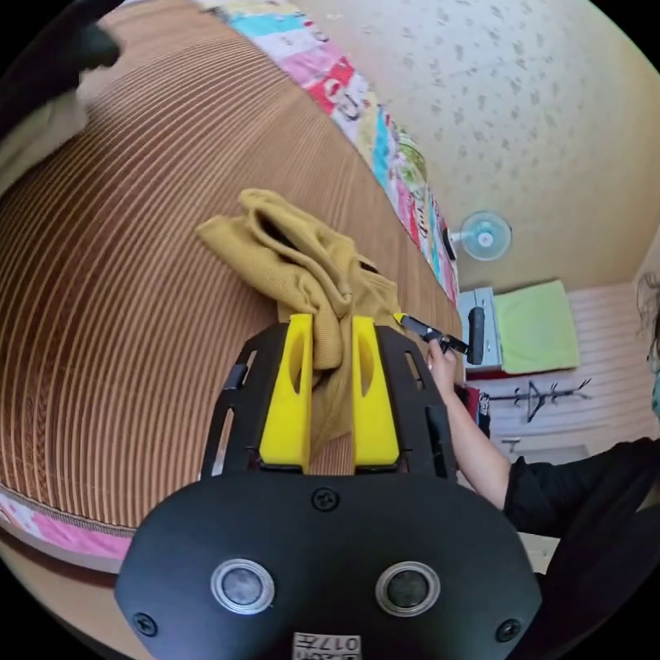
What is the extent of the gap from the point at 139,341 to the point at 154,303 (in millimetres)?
38

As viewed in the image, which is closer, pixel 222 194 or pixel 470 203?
pixel 222 194

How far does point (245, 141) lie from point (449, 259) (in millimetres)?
1453

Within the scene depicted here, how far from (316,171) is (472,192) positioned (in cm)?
147.5

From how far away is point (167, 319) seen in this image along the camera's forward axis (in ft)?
0.602

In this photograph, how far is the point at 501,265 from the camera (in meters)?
1.807

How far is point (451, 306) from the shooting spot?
1.172 metres

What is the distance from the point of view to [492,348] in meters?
1.919

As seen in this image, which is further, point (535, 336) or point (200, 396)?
point (535, 336)

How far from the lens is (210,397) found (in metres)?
0.207

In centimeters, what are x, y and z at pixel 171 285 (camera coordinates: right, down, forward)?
(-15.3, -4.1, 18.8)

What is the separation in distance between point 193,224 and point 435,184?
1.602 meters

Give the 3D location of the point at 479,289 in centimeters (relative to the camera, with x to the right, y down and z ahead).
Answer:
(165.9, -43.2, 218.1)

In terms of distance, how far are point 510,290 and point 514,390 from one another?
3.712 feet

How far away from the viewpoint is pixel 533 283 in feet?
6.275

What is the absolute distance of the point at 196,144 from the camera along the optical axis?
0.196 m

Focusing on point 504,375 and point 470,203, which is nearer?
point 470,203

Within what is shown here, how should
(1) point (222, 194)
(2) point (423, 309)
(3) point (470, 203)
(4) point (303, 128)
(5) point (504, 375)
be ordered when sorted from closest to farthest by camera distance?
1. (1) point (222, 194)
2. (4) point (303, 128)
3. (2) point (423, 309)
4. (3) point (470, 203)
5. (5) point (504, 375)

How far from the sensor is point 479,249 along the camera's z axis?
52.00 inches

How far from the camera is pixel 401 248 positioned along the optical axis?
677 millimetres

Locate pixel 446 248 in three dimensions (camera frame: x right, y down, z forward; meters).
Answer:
(0.793, -0.551, 1.373)

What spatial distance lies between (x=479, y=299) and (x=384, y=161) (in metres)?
2.037

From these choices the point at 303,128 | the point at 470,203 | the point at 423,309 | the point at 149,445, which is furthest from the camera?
the point at 470,203
